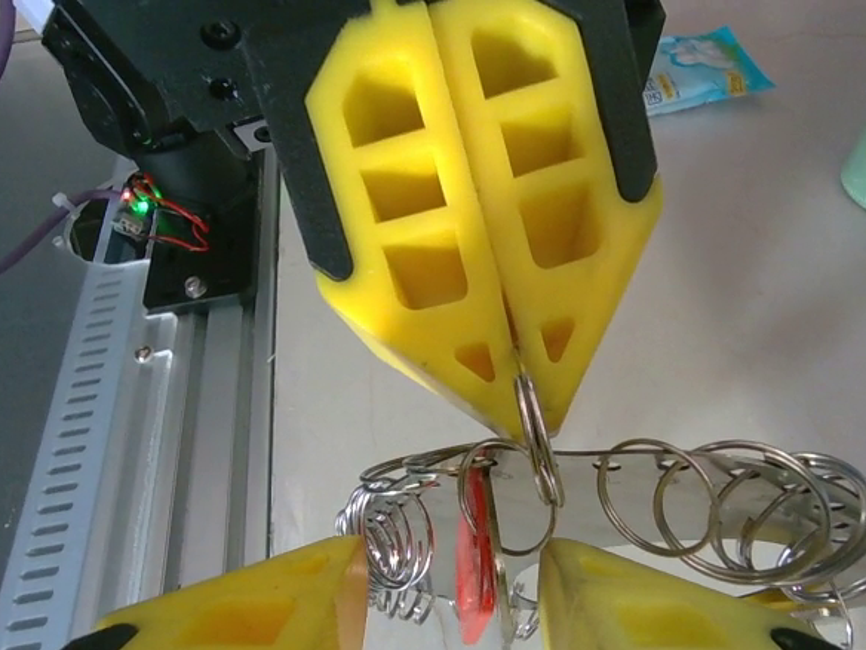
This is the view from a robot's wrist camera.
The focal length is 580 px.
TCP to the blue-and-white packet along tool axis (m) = 0.398
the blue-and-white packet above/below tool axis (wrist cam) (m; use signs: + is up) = +0.069
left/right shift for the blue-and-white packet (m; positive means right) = +0.176
